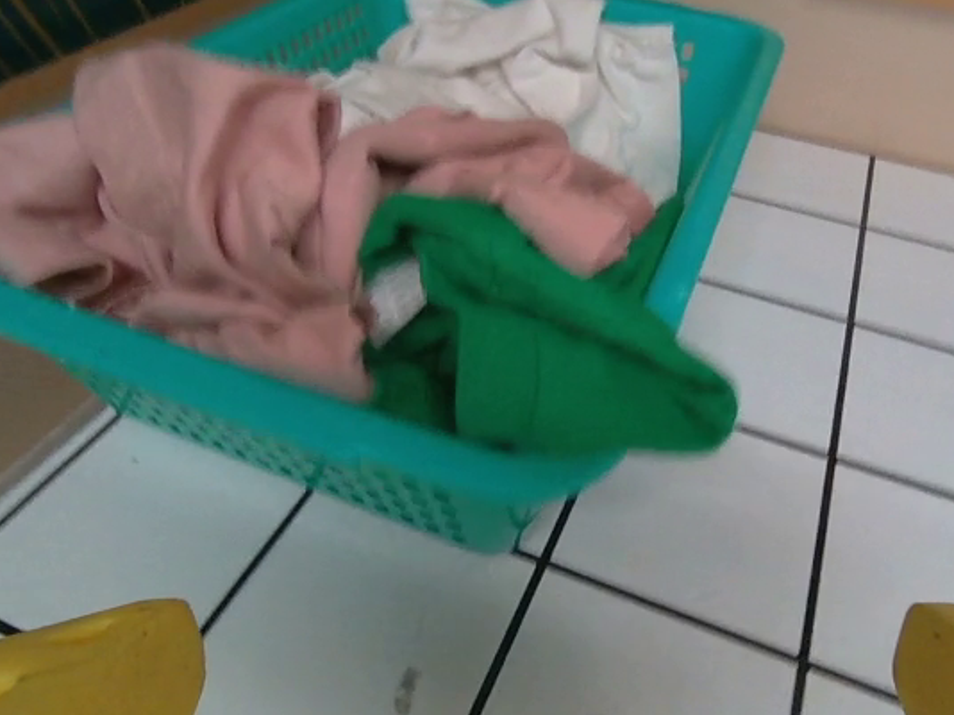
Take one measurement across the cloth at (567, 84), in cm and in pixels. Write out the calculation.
Actual size ≈ 17.4 cm
Opposite edges: (386, 41), (680, 112)
Apparent size = √((680 - 386)² + (112 - 41)²) = 302 px
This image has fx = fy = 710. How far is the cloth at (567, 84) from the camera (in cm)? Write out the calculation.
Depth = focal length × actual size / apparent size = 710 × 17.4 / 302 = 40.9 cm
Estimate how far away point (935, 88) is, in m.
0.468
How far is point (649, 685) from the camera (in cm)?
24.1
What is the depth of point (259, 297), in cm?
19.8
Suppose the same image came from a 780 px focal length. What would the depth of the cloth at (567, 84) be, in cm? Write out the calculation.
Depth = focal length × actual size / apparent size = 780 × 17.4 / 302 = 44.9 cm
